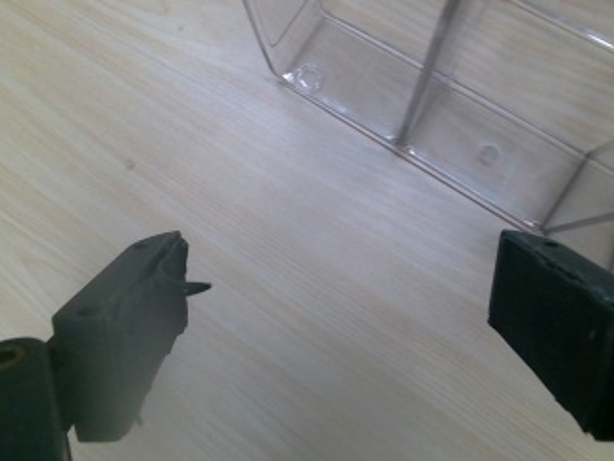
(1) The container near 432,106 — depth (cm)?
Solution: 21.7 cm
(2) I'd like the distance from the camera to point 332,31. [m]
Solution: 0.228 m
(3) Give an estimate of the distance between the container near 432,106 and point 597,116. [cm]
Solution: 8.0 cm
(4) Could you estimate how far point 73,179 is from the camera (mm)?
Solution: 239 mm
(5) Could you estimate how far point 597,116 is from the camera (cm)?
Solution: 20.7 cm
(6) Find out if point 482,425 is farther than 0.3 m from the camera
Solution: No
